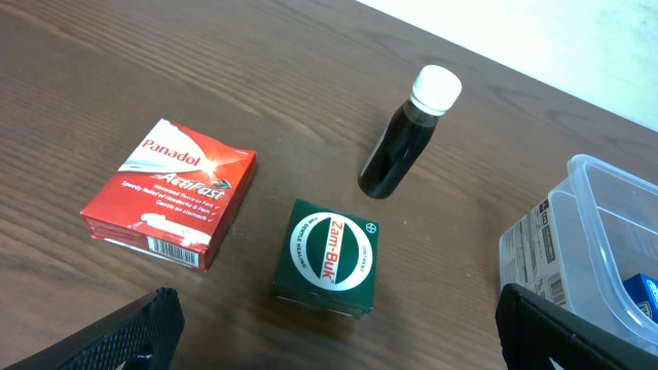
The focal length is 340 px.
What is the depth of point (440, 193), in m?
0.316
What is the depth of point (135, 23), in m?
0.339
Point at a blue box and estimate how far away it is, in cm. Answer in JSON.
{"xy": [641, 286], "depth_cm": 27.1}
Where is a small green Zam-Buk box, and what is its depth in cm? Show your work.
Location: (327, 262)
Opposite edges: (319, 308), (345, 215)
Size in the image = √((345 − 319)² + (308 − 215)²) = 97 px
Actual size ≈ 6.4 cm
Distance = focal length × actual size / size in the image = 340 × 6.4 / 97 = 22.4 cm
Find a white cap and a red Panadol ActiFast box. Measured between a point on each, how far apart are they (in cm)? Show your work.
White cap: at (437, 85), depth ≈ 21.8 cm
Red Panadol ActiFast box: at (160, 211), depth ≈ 19.4 cm
Gap across the image ≈ 18.7 cm
Depth gap = 21.8 − 19.4 = 2.4 cm
Total distance = √(gap across the image² + depth gap²) = √(18.7² + 2.4²) = 18.9 cm
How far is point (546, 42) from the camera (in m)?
0.512
